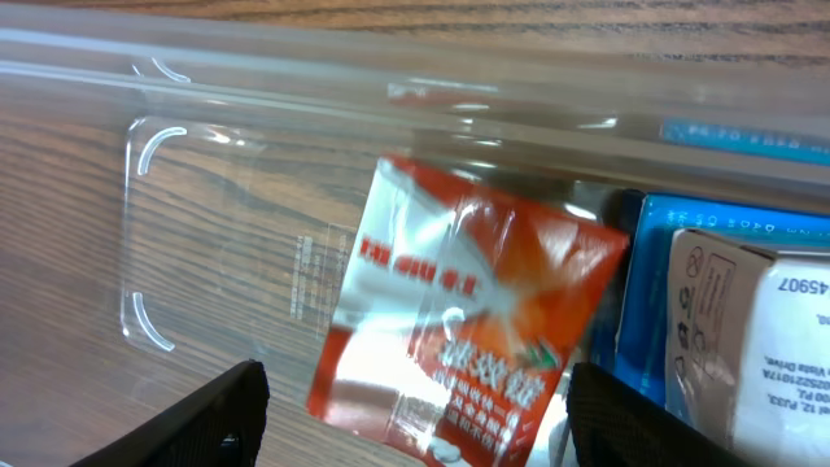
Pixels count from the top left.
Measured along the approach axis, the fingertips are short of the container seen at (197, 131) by 10 cm.
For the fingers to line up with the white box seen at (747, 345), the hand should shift 5 cm to the right.
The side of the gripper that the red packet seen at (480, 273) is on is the right.
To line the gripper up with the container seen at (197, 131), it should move 9 cm to the left and 4 cm up.
